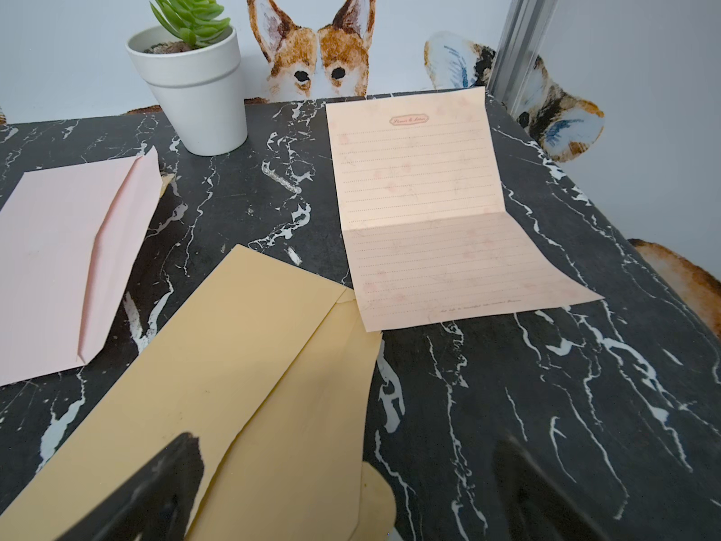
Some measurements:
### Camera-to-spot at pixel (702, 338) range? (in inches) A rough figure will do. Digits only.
8

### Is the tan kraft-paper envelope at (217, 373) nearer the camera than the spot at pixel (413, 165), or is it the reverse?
tan kraft-paper envelope at (217, 373)

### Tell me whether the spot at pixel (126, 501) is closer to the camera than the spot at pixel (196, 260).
yes

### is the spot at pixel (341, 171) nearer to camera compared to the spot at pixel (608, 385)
no

